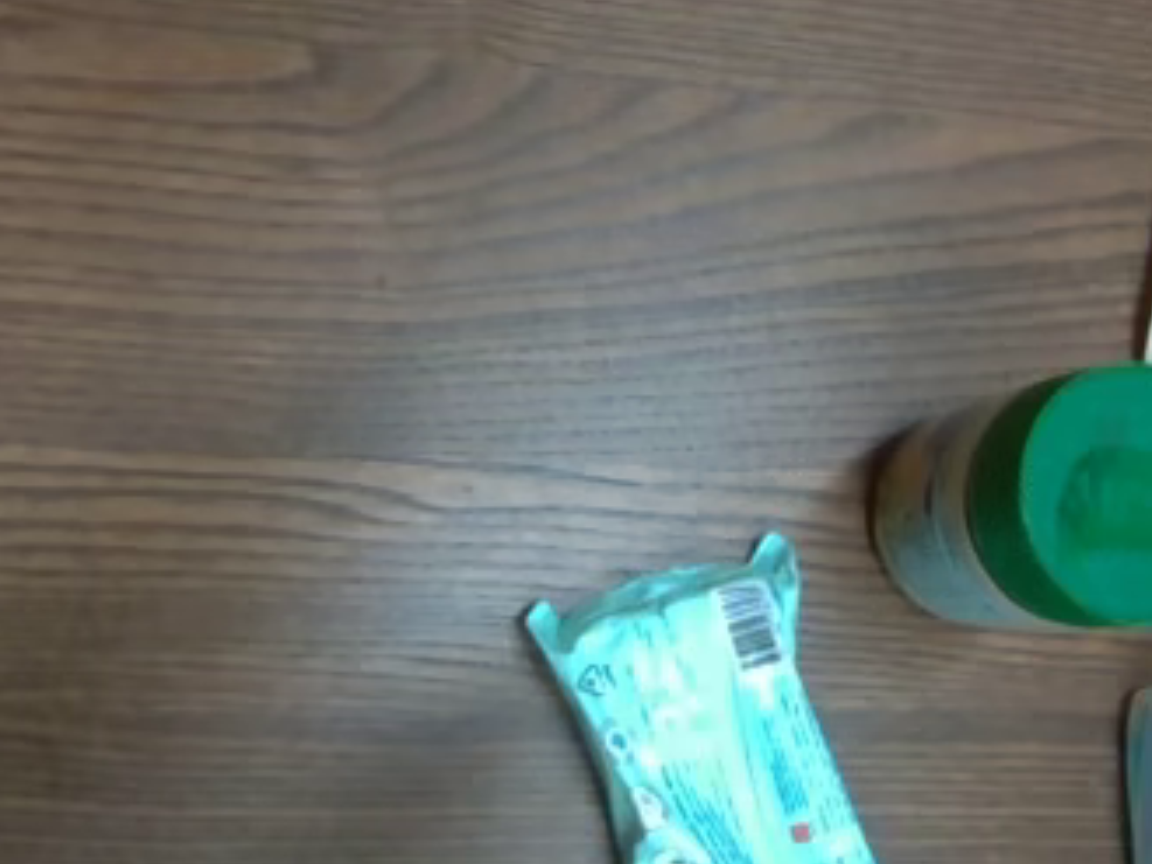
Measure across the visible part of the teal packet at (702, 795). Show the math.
Physical size ≈ 6.3 cm
Edge pixels: (613, 825), (829, 754)
Size in pixels = sqrt((829 - 613)^2 + (825 - 754)^2) = 227 px
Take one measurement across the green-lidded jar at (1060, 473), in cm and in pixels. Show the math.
Physical size ≈ 6.0 cm
Edge pixels: (1055, 379), (1069, 624)
Size in pixels = sqrt((1069 - 1055)^2 + (624 - 379)^2) = 245 px
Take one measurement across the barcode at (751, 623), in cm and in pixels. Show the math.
Physical size ≈ 2.4 cm
Edge pixels: (739, 582), (764, 665)
Size in pixels = sqrt((764 - 739)^2 + (665 - 582)^2) = 87 px
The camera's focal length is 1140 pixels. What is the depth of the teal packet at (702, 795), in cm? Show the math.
Distance from the camera = focal length * physical size / size in pixels = 1140 * 6.3 / 227 = 31.6 cm
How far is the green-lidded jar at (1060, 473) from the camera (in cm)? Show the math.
Distance from the camera = focal length * physical size / size in pixels = 1140 * 6.0 / 245 = 27.9 cm
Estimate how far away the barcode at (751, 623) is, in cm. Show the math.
Distance from the camera = focal length * physical size / size in pixels = 1140 * 2.4 / 87 = 31.4 cm
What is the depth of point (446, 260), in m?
0.335
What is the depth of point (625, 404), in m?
0.342
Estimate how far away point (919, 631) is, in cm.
35.5
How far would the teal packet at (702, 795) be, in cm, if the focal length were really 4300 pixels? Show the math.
Distance from the camera = focal length * physical size / size in pixels = 4300 * 6.3 / 227 = 119.3 cm
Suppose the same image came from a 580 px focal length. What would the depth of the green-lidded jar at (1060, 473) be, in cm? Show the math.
Distance from the camera = focal length * physical size / size in pixels = 580 * 6.0 / 245 = 14.2 cm
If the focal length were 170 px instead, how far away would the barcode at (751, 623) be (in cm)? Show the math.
Distance from the camera = focal length * physical size / size in pixels = 170 * 2.4 / 87 = 4.7 cm
